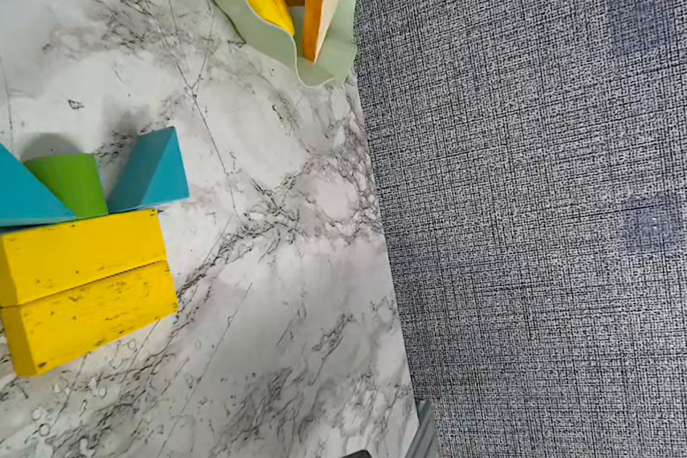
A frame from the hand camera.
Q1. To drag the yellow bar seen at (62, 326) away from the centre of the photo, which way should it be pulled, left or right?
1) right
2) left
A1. 2) left

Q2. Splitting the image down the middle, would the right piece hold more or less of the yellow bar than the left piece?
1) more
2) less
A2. 2) less

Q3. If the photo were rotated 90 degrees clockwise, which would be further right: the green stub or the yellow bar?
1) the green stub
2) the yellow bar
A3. 1) the green stub

